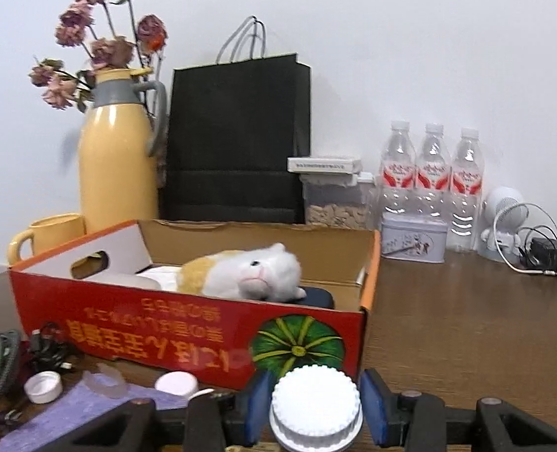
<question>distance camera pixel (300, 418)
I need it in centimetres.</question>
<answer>11.2 centimetres, roughly.</answer>
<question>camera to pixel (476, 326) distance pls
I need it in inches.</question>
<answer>The camera is 12.7 inches from pixel (476, 326).</answer>
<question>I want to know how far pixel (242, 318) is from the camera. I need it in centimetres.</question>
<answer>Around 21.5 centimetres.</answer>
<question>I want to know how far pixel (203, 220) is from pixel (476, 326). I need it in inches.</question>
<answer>My estimate is 19.4 inches.</answer>
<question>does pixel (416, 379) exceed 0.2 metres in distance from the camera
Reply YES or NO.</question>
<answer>YES</answer>
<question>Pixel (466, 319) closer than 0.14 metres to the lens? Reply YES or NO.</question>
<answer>NO</answer>
